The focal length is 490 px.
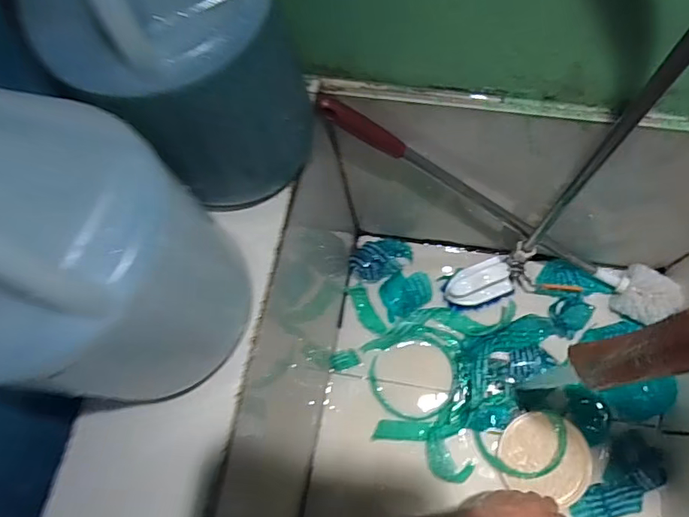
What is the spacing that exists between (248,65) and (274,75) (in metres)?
0.036

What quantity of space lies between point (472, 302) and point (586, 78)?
0.394m

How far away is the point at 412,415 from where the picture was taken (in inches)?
27.90

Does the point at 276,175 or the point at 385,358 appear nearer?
the point at 276,175

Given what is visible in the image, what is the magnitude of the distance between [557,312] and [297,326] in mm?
405

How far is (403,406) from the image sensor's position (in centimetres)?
72.7

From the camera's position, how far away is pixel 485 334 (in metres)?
0.703

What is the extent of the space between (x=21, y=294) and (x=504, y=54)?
0.386 metres

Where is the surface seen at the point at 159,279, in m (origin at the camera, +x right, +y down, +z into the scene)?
(-0.100, 0.011, 0.274)

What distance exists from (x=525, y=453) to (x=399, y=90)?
0.520 metres

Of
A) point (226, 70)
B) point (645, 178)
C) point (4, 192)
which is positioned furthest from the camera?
point (645, 178)

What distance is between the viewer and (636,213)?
0.708 m

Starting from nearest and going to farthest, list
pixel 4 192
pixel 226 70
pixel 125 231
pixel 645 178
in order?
pixel 4 192 < pixel 125 231 < pixel 226 70 < pixel 645 178

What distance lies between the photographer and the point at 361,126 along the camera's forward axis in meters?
0.490

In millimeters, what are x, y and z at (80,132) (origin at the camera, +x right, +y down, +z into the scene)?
(-123, -59, 238)

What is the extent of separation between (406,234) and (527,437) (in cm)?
35.3

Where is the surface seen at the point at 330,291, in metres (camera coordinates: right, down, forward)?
(-0.021, 0.053, 0.774)

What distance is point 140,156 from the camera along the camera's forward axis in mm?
264

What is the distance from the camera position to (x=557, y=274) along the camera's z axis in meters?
0.694

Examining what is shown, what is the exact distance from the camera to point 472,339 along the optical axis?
722 mm

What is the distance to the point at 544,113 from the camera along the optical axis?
43.6 cm

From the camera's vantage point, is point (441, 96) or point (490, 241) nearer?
point (441, 96)

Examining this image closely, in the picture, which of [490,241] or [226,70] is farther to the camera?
[490,241]
